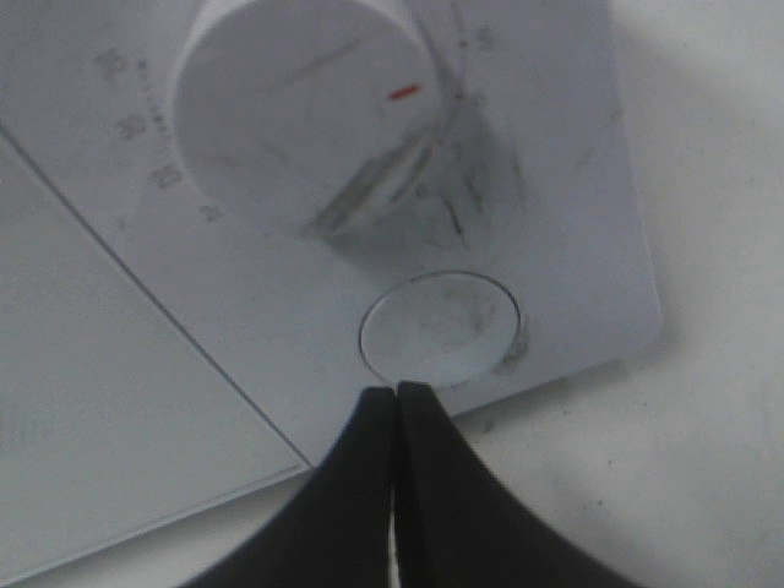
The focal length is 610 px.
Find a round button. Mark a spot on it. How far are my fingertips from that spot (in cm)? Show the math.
Where the fingertips would meet: at (392, 429), depth ≈ 12.0 cm
Round button: at (442, 324), depth ≈ 13.4 cm
Ahead = object depth − fingertip depth = 13.4 − 12.0 = 1.4 cm
Right of the fingertips ≈ 1.1 cm
Down from the fingertips ≈ -2.0 cm
Straight-line distance = √(ahead² + right² + down²) = √(1.4² + 1.1² + (-2.0)²) = 2.7 cm
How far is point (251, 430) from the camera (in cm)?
15.0
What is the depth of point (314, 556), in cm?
6.4
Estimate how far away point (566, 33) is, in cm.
9.7
